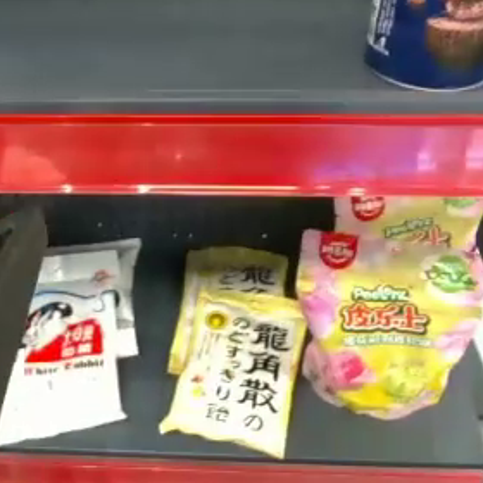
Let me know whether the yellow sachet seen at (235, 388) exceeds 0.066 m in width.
yes
